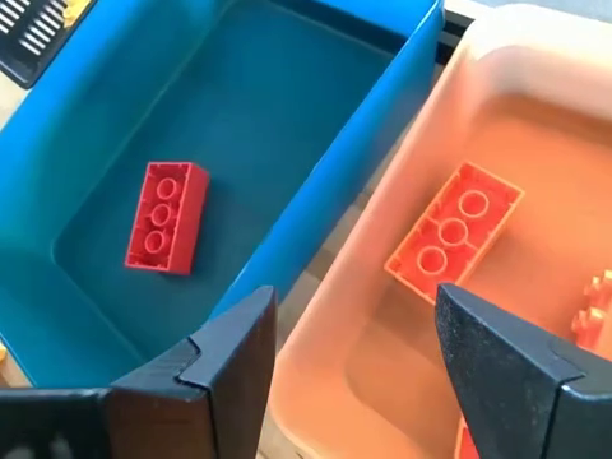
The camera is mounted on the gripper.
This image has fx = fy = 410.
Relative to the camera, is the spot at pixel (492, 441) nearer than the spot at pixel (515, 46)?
Yes

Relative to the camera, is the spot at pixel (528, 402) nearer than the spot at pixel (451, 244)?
Yes

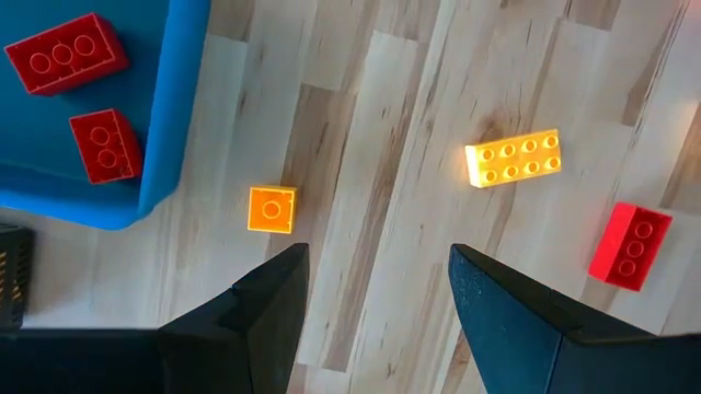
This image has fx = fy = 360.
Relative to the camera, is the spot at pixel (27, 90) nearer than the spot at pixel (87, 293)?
Yes

